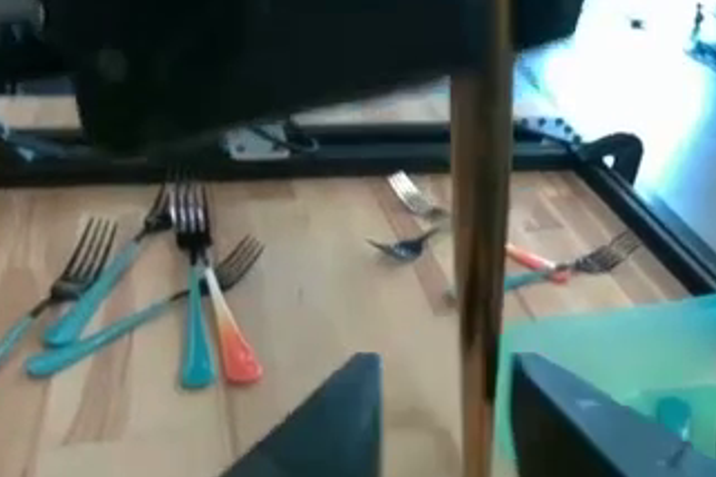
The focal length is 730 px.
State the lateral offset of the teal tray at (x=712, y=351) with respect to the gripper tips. 18.8 cm to the right
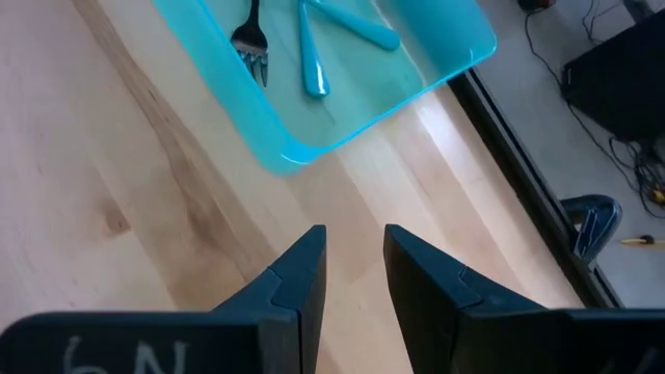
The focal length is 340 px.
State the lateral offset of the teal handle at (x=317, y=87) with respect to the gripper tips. 1.9 cm to the left
